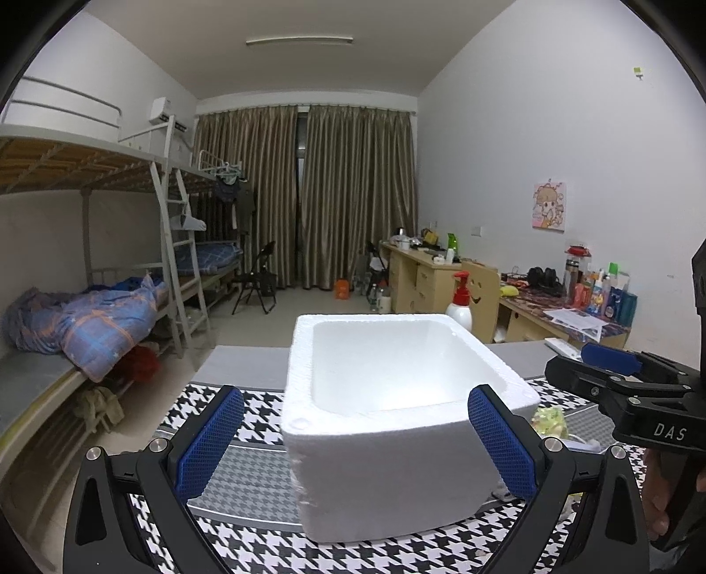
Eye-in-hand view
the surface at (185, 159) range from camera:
3.0 metres
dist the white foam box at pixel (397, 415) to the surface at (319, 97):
4.4 metres
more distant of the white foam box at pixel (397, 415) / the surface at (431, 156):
The surface at (431, 156)
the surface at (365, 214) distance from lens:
3.7 metres
